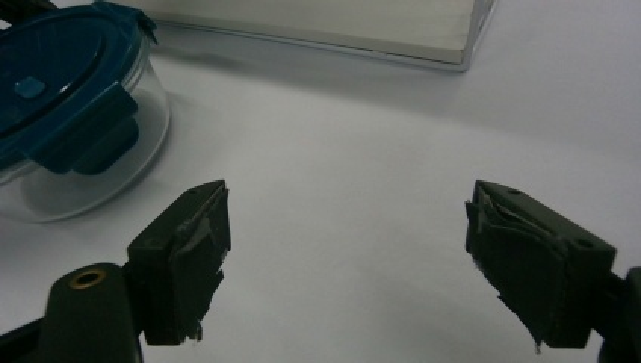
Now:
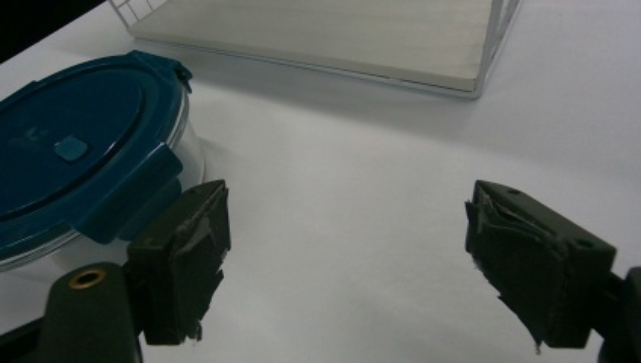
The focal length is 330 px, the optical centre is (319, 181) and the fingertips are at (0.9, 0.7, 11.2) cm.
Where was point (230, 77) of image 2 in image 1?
[205, 51]
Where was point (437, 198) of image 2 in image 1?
[423, 177]
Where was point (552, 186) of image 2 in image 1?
[543, 161]
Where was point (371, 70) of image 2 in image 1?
[355, 43]
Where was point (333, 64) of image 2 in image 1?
[314, 37]
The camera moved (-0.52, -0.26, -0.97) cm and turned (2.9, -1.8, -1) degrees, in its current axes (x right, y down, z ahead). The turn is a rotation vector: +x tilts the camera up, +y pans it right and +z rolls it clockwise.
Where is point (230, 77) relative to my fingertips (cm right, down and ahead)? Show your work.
Match in image 1: (205, 51)
Lens distortion: small
Corrected for the turn = (205, 51) rotated by (-2.9, 1.8, 1) degrees = (221, 69)
Shift in x = 221 − 230 = -9 px, too small to triangulate
Depth ≈ 29.8 cm
Right of the camera = (x − centre x) × depth / focal length = (230 − 319) × 29.8 / 330 = -8.0 cm
Down from the camera = (y − centre y) × depth / focal length = (77 − 181) × 29.8 / 330 = -9.4 cm
From the fingertips = (right, down, depth) − fingertips = (-8.0, -9.4, 29.8) − (0.9, 0.7, 11.2) = (-8.9, -10.1, 18.6) cm
Between the fingers? no
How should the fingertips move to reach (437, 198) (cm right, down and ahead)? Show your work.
Match in image 1: (423, 177)
Lens distortion: small
Corrected for the turn = (423, 177) rotated by (-2.9, 1.8, 1) degrees = (435, 196)
Shift in x = 435 − 437 = -2 px, too small to triangulate
Depth ≈ 18.4 cm
Right of the camera = (x − centre x) × depth / focal length = (437 − 319) × 18.4 / 330 = 6.6 cm
Down from the camera = (y − centre y) × depth / focal length = (198 − 181) × 18.4 / 330 = 0.9 cm
From the fingertips = (right, down, depth) − fingertips = (6.6, 0.9, 18.4) − (0.9, 0.7, 11.2) = (5.7, 0.2, 7.2) cm
Between the fingers? no
